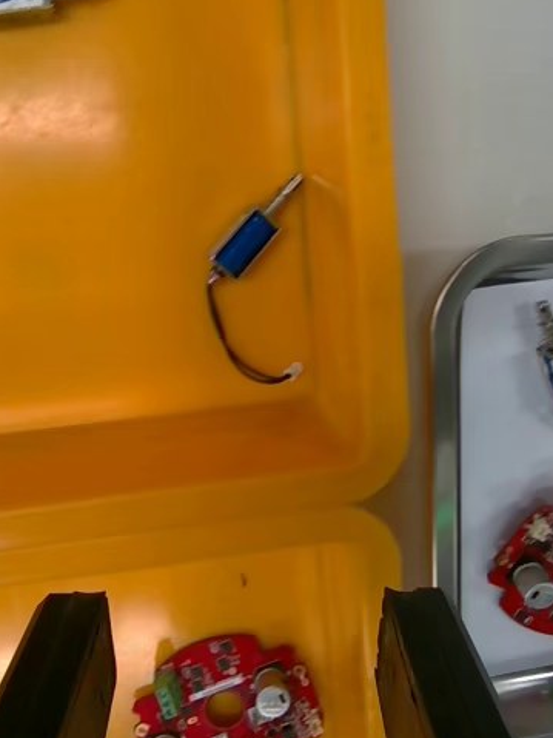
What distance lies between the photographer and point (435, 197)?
270mm

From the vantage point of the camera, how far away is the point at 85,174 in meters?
0.246

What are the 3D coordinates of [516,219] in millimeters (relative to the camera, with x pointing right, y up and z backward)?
(110, 69, -277)

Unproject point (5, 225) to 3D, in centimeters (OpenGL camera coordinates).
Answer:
(-11.5, 6.0, -24.7)

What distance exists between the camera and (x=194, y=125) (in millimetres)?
246

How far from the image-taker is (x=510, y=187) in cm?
27.3

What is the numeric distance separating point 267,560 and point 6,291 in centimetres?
17.6

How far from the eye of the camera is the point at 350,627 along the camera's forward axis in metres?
0.255

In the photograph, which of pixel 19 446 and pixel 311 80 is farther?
pixel 19 446

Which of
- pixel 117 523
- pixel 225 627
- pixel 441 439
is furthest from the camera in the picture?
pixel 225 627

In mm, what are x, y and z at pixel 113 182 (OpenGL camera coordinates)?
(-69, 79, -248)

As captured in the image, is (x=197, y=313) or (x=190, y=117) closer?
(x=190, y=117)

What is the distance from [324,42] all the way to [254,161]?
0.062 meters

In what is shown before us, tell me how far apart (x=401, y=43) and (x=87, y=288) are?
0.562ft

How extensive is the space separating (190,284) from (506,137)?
0.510ft

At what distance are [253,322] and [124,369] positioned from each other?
6.2cm

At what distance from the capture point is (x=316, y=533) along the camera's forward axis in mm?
230

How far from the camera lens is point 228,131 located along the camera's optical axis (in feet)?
0.816

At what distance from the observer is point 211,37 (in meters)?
0.238

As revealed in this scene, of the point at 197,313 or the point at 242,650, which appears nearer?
the point at 197,313

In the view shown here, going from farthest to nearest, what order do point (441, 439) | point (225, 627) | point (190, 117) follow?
point (225, 627) → point (441, 439) → point (190, 117)

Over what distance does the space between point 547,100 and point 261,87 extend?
129 mm

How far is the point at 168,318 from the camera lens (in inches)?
10.48
